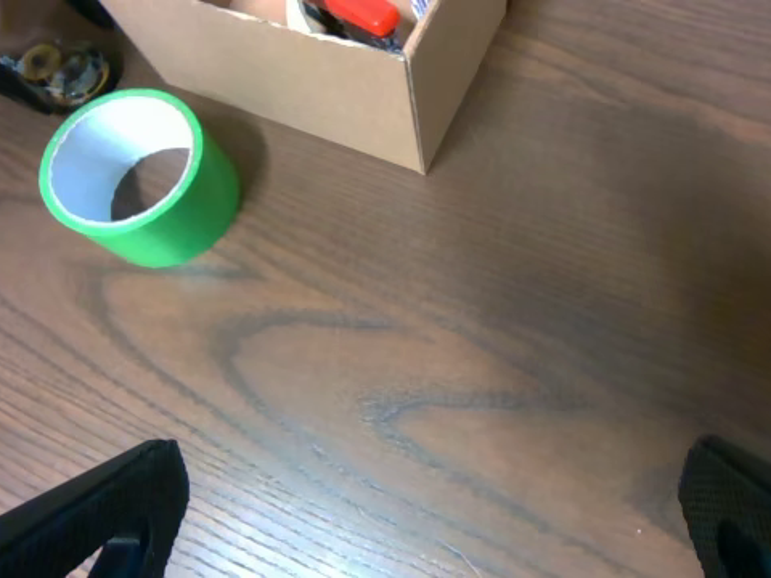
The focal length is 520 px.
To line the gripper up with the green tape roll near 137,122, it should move 174 millimetres left and 33 millimetres up.
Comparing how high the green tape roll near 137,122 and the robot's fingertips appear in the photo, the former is higher.
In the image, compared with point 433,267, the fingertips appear lower.
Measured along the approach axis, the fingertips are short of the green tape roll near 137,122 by 243 millimetres.
